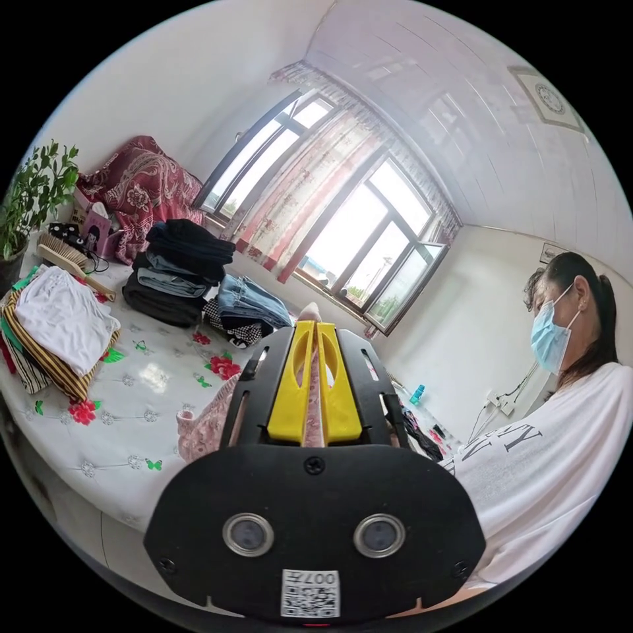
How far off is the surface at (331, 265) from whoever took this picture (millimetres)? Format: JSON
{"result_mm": 2856}
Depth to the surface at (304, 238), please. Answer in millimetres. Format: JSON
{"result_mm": 2260}
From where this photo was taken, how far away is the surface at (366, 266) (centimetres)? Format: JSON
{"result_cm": 305.0}
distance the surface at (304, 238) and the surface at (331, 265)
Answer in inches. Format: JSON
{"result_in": 28.8}
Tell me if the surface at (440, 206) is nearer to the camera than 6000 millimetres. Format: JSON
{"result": true}
